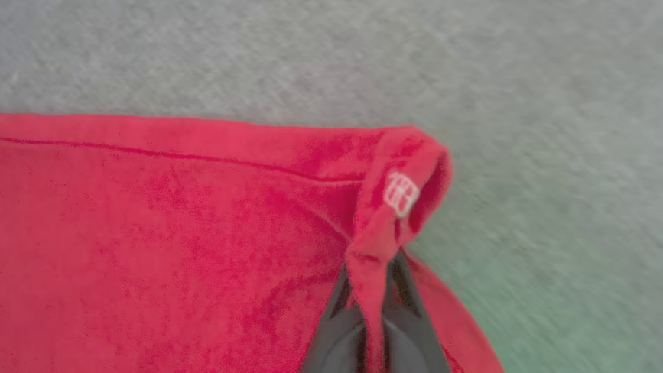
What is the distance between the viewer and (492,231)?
102 mm

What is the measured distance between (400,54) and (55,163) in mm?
102

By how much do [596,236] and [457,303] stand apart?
4.5 centimetres

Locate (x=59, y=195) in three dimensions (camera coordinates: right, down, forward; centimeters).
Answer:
(-7.5, 0.2, 10.8)

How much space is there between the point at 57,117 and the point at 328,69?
0.260 ft

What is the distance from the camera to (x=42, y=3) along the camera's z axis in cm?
11.9

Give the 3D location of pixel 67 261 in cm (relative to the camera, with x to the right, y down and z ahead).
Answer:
(-7.1, 2.0, 10.5)

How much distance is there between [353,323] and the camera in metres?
0.072

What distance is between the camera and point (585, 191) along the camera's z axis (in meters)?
0.101

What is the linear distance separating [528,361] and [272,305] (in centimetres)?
7.2

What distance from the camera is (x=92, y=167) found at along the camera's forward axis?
10.8 centimetres

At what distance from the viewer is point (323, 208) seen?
0.321ft

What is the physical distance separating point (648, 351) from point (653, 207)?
4.1 cm

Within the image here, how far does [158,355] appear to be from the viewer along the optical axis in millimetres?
100

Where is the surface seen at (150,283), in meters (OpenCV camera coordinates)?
(-0.048, 0.026, 0.103)

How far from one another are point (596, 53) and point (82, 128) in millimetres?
150

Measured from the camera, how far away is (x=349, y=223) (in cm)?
9.7

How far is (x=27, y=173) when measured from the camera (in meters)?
0.110
